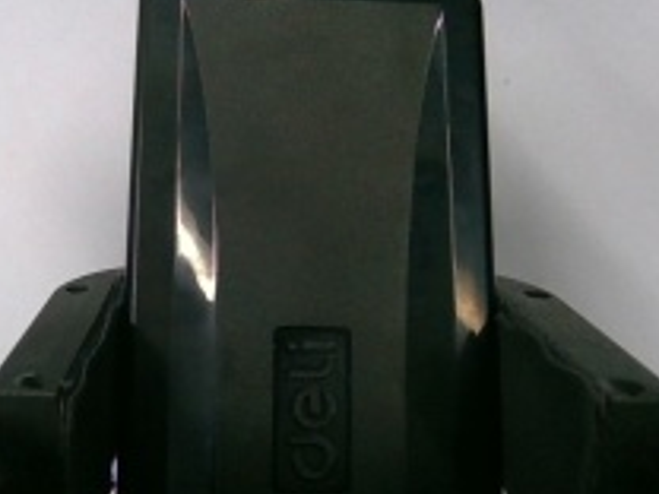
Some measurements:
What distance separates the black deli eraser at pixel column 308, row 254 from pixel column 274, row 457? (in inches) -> 0.9 inches
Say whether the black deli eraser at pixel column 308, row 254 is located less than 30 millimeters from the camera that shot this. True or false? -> false
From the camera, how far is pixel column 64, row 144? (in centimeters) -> 16.3 centimeters
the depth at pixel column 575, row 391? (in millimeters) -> 70 millimeters
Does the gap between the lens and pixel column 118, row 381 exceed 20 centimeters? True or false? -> false
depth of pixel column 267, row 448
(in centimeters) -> 7.3 centimeters
